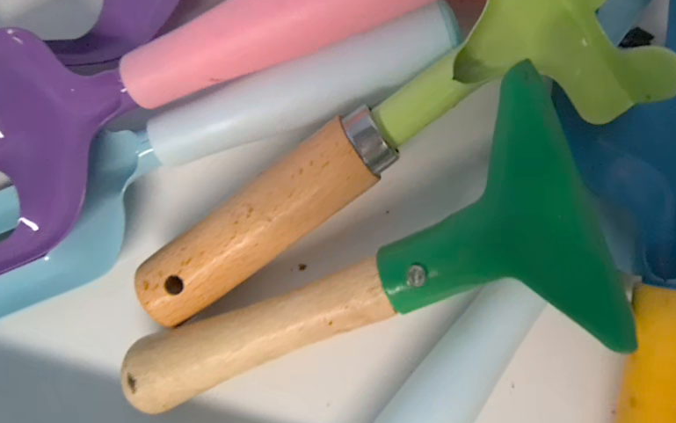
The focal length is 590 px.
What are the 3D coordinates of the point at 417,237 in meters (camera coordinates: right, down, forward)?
(0.023, 0.006, 0.165)

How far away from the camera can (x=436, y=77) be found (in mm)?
174

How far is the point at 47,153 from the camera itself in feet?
0.659

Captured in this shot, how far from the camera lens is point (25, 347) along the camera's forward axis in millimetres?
217

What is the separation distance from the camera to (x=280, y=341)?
7.09 inches

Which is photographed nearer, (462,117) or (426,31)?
(426,31)

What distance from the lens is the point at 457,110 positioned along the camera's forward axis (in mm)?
197

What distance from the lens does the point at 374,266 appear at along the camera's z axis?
169 millimetres

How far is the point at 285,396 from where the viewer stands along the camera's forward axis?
0.202 meters

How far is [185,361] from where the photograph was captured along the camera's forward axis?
0.188m

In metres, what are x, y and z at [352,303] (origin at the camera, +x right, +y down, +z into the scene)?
(0.005, 0.024, 0.171)

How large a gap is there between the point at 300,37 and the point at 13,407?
0.153 m

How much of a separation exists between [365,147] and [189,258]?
0.206 ft

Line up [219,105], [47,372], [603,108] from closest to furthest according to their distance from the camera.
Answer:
1. [603,108]
2. [219,105]
3. [47,372]

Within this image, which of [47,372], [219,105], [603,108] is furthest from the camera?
[47,372]

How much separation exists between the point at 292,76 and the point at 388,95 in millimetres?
30

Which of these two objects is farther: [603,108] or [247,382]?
[247,382]

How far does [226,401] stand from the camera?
0.672 ft

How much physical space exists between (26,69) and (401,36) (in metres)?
0.121

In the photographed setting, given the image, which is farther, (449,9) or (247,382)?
(247,382)

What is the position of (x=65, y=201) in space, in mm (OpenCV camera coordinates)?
(-86, -3, 200)

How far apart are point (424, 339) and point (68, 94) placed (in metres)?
0.136

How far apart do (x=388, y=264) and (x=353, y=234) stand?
0.120 feet
